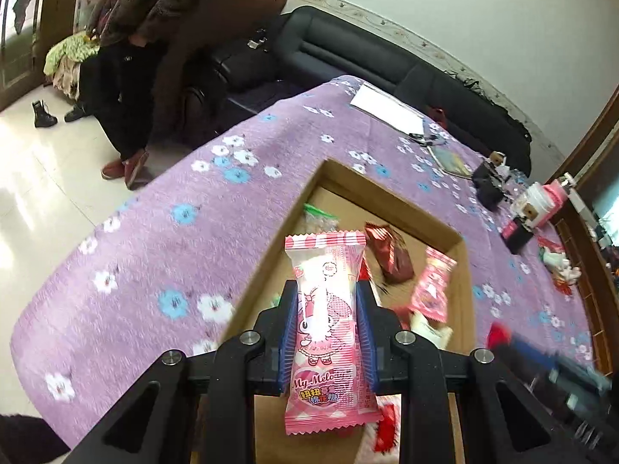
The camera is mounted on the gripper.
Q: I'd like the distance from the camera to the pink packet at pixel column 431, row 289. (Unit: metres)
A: 0.249 m
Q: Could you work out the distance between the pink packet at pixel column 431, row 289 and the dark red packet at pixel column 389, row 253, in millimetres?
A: 62 mm
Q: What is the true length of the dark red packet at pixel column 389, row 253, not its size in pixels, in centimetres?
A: 6.2 cm
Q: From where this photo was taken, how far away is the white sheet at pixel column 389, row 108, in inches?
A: 23.2 in
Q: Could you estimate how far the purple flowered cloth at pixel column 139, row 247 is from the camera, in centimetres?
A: 16.6 cm
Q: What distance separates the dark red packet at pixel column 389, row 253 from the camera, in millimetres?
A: 246 mm
